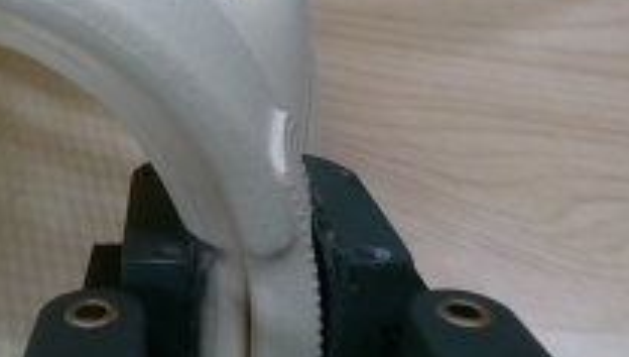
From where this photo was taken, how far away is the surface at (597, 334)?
7.7 inches

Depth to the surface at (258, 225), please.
2.9 inches

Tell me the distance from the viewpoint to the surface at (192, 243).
3.1 inches

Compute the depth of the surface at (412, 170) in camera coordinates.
8.5 inches

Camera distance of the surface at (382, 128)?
8.8 inches

